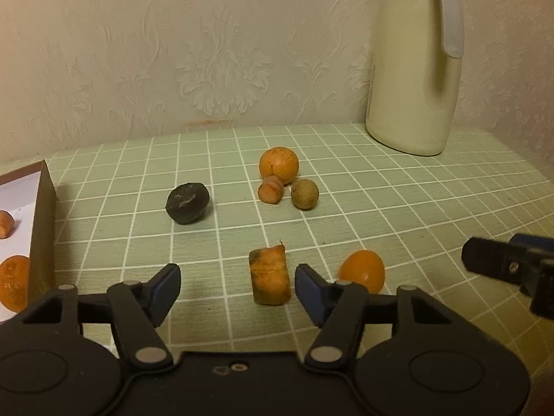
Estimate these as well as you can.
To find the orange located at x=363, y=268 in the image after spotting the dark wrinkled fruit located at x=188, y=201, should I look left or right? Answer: Right
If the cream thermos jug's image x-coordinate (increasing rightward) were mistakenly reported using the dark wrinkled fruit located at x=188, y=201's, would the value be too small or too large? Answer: Too small
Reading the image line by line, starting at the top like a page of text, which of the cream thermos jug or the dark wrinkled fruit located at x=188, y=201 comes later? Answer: The dark wrinkled fruit
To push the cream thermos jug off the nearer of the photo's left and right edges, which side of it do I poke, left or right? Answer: Left
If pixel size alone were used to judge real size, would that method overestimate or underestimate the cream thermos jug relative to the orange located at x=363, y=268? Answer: Underestimate
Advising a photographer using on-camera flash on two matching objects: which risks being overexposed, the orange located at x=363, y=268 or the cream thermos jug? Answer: The orange
